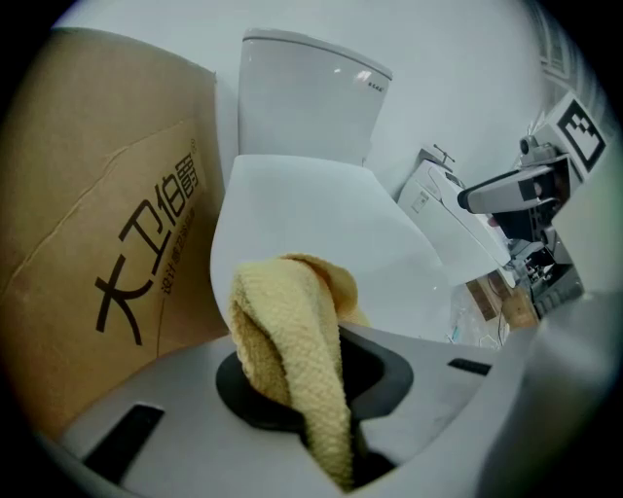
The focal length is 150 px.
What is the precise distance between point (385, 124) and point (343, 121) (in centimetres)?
39.2

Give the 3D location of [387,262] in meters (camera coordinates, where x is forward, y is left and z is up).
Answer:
(0.218, -0.122, -0.020)

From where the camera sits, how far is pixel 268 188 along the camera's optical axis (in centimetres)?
23.8

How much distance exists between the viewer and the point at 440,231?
55.3 centimetres

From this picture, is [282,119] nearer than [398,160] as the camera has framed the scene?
Yes

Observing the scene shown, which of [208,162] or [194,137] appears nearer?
[194,137]

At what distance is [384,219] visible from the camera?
10.81 inches

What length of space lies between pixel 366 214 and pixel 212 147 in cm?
48.4

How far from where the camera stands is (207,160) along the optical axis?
0.328m

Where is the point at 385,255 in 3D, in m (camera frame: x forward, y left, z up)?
(0.224, -0.122, -0.010)

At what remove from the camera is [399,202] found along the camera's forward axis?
0.793m

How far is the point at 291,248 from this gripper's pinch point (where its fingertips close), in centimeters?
9.6

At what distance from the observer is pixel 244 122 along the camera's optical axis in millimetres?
253

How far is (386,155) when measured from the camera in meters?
0.621

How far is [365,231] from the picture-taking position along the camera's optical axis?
0.791ft

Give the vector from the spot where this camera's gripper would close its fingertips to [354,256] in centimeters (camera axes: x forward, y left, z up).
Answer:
(9.5, -5.4, 4.4)

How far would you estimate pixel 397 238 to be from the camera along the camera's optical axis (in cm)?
25.2

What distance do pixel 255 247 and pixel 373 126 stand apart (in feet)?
1.465

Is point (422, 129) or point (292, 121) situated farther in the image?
point (422, 129)

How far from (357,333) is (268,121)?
0.412 metres

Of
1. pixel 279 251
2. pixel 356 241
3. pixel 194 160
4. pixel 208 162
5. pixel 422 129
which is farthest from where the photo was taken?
pixel 422 129

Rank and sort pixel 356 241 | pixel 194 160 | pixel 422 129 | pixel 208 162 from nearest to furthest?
1. pixel 356 241
2. pixel 194 160
3. pixel 208 162
4. pixel 422 129

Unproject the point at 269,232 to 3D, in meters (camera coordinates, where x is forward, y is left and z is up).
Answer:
(0.189, 0.056, 0.022)

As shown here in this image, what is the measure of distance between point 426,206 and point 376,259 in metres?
0.642

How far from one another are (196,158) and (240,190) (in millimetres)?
195

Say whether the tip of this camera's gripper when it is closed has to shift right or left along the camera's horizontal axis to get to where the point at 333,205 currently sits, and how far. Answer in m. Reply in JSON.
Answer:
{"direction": "right", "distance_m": 0.031}
